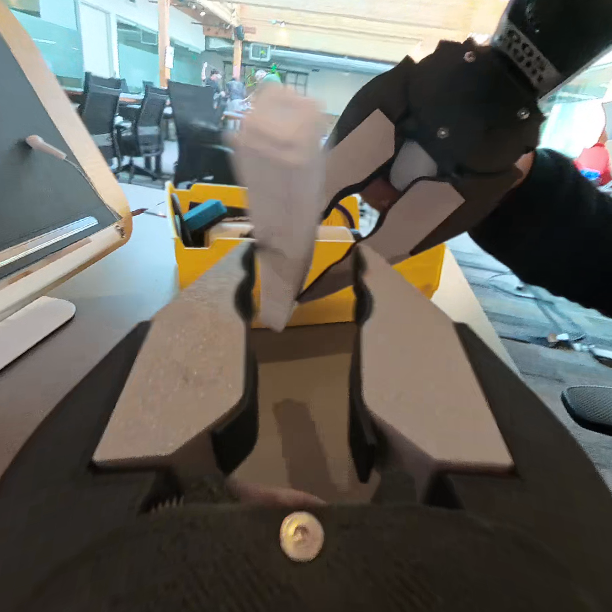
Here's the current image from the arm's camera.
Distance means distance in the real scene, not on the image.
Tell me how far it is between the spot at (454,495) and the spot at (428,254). around 14.1 inches
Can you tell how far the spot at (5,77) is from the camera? around 10.7 inches
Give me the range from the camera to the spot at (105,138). around 102.8 inches
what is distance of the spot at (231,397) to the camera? around 3.0 inches
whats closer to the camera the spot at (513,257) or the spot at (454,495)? the spot at (454,495)
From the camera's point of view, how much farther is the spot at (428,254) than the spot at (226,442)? around 12.6 inches
